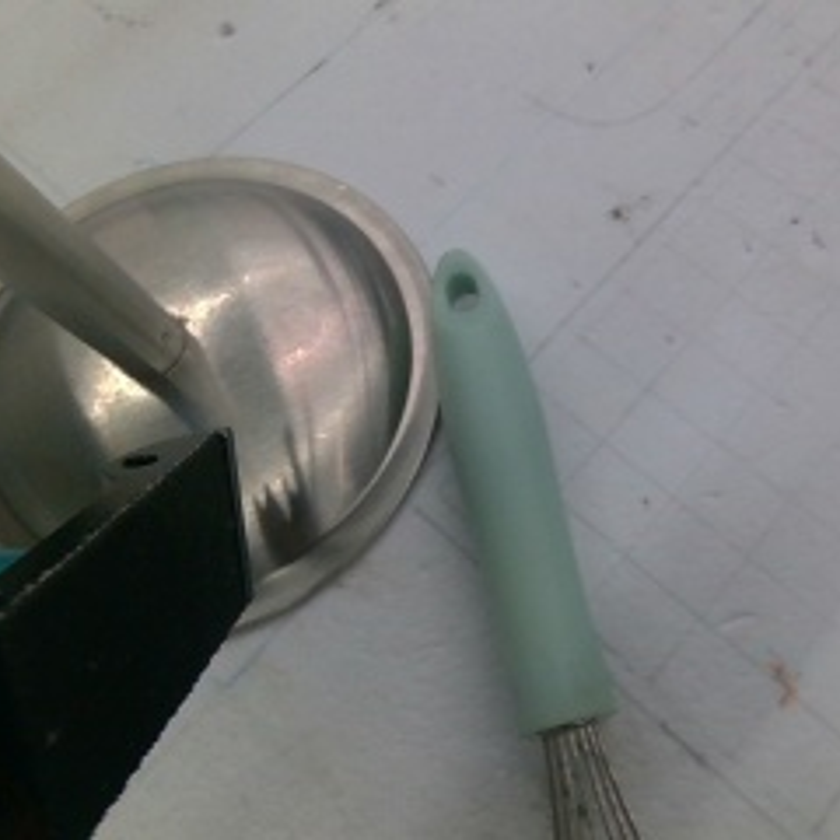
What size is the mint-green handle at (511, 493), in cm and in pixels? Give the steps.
Physical size ≈ 12.3 cm
Edge pixels: (450, 253), (570, 721)
Apparent size = √((570 − 450)² + (721 − 253)²) = 483 px
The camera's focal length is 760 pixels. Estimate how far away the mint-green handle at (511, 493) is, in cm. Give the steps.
Distance from the camera = focal length × physical size / apparent size = 760 × 12.3 / 483 = 19.4 cm
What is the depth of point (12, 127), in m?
0.25
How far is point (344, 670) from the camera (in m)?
0.18
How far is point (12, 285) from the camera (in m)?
0.15
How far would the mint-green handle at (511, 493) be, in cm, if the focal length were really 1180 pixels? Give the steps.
Distance from the camera = focal length × physical size / apparent size = 1180 × 12.3 / 483 = 30.0 cm
